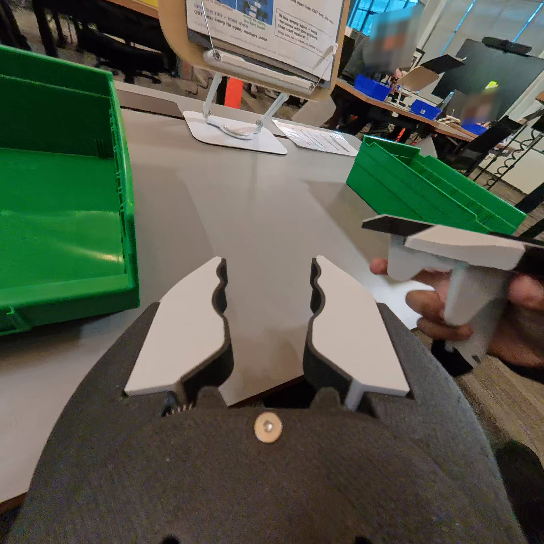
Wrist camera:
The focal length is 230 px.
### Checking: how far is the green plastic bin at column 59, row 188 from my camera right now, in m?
0.26 m.

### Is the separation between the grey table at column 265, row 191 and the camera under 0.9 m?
yep

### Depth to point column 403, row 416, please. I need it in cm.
It's 6 cm away.

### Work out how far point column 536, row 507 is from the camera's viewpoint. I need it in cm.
The depth is 16 cm.

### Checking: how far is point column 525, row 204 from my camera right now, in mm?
1340 mm, roughly.

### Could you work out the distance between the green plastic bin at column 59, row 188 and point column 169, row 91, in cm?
It comes to 343 cm.

